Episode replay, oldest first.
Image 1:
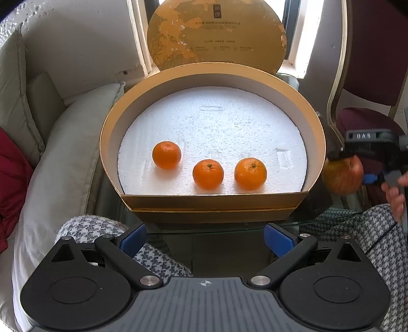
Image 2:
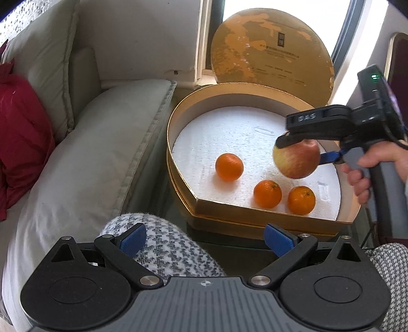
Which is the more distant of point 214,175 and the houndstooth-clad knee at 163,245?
point 214,175

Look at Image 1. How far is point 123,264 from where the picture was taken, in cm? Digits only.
6.8

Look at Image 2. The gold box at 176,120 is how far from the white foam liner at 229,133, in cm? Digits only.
11.4

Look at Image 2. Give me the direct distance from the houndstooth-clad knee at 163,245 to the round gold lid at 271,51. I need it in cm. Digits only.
50.2

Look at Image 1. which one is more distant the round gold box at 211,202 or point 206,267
point 206,267

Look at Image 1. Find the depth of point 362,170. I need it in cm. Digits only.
22.2

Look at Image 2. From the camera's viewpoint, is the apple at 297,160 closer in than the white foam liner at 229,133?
yes

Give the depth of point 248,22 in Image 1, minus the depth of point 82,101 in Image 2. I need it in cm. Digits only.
-9.4

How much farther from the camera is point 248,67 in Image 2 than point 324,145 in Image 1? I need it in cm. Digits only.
17.2

